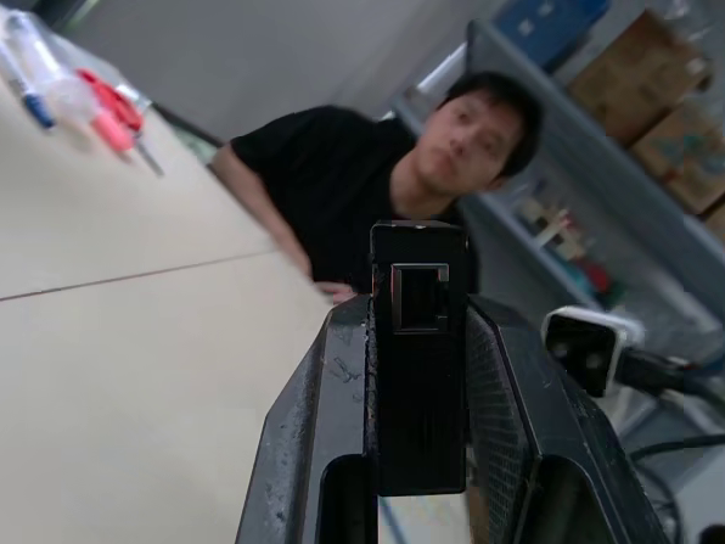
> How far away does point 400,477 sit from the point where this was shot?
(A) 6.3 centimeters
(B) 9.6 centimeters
B
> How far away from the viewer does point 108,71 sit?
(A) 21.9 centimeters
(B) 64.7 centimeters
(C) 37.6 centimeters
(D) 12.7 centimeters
B
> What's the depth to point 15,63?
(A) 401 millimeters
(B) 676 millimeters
A
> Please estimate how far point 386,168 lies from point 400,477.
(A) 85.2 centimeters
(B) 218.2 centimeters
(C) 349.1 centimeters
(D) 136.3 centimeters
A
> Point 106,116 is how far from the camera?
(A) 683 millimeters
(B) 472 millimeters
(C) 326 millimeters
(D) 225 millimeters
B
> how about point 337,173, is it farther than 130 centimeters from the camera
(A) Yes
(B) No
B
